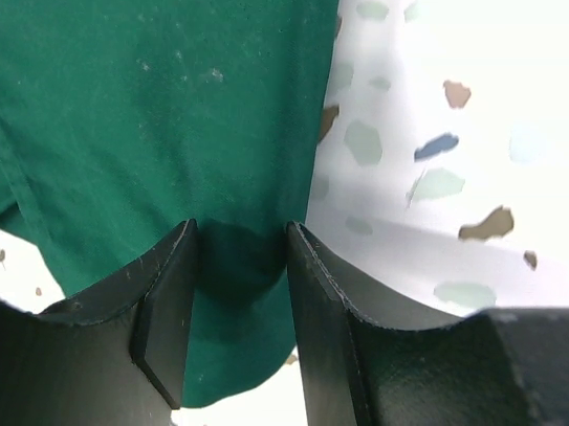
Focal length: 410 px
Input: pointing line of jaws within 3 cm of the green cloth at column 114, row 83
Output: nope
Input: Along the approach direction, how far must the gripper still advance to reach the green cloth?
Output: about 7.0 cm
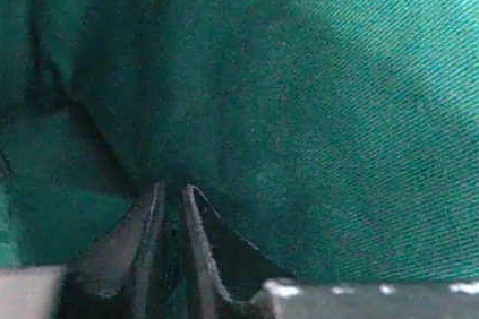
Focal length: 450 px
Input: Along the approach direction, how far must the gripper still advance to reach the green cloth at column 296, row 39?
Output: about 1.6 cm
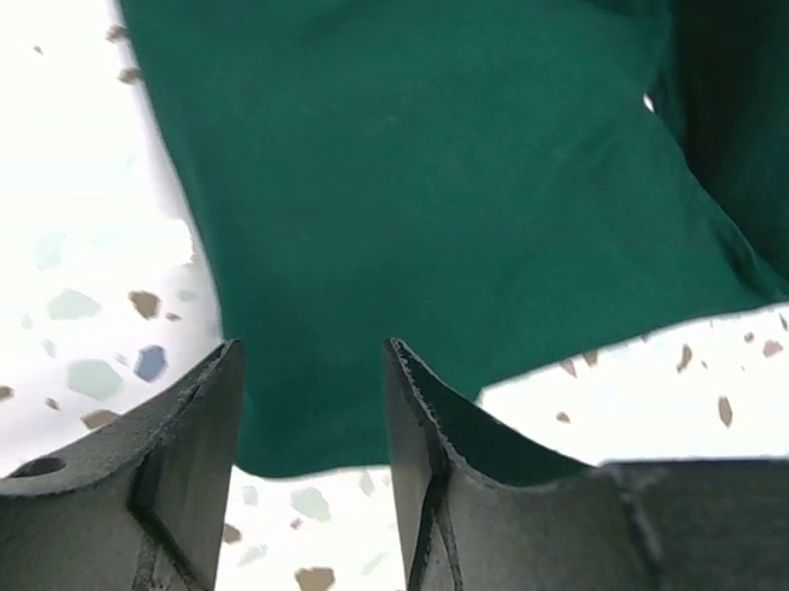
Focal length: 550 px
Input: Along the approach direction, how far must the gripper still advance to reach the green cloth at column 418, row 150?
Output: about 12.5 cm
